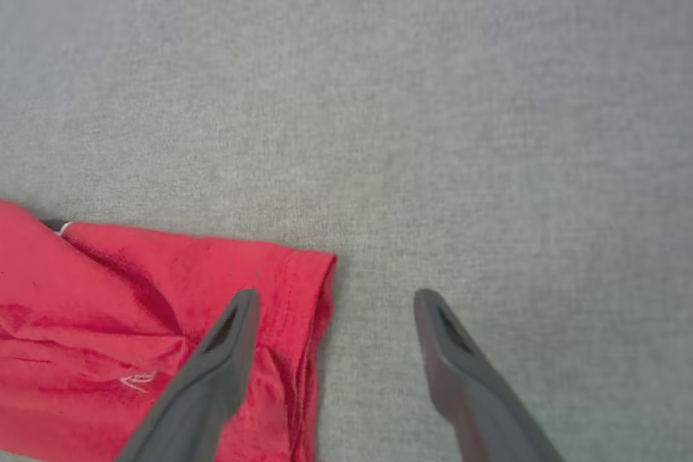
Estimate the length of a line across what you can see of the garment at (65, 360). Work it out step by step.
Physical size ~ 12.6 cm
Edge pixels: (49, 461), (87, 223)
Size in pixels = sqrt((87 - 49)**2 + (461 - 223)**2) = 241 px
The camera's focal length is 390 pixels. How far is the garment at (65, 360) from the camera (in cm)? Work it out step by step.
Depth = focal length * physical size / size in pixels = 390 * 12.6 / 241 = 20.4 cm
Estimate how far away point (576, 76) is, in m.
0.148
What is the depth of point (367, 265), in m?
0.160
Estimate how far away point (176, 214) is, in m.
0.192
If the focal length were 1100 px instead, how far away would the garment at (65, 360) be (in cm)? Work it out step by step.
Depth = focal length * physical size / size in pixels = 1100 * 12.6 / 241 = 57.5 cm
